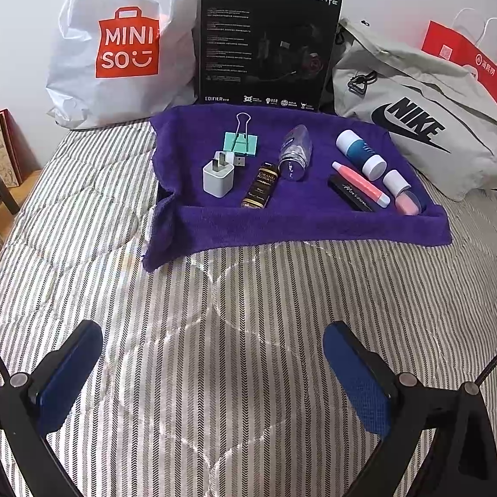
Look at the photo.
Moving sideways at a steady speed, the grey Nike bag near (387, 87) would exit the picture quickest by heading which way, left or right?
right
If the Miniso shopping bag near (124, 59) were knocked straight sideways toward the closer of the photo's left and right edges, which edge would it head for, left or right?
left
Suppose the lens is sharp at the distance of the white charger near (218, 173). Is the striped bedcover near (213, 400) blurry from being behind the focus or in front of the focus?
in front of the focus
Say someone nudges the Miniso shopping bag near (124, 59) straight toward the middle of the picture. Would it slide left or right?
right
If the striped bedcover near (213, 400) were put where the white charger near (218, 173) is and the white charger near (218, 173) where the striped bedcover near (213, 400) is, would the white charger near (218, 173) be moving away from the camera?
no
